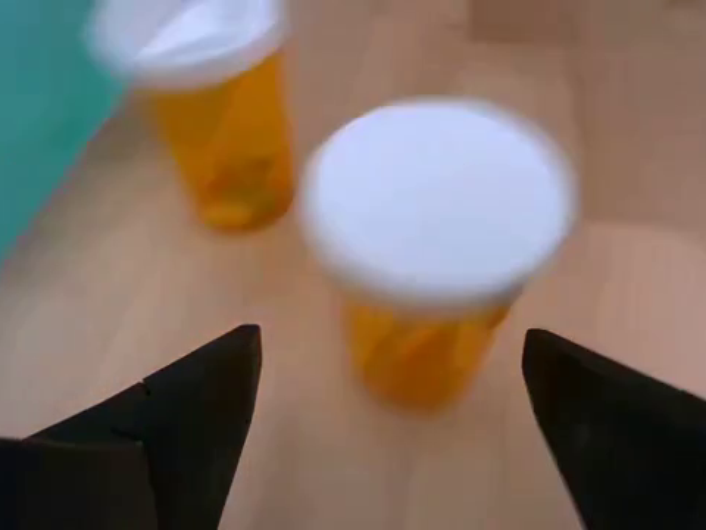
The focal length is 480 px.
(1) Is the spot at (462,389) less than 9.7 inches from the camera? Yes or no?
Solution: yes
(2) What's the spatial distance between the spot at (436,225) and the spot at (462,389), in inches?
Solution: 2.4 inches
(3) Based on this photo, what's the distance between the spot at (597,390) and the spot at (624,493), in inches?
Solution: 0.6 inches
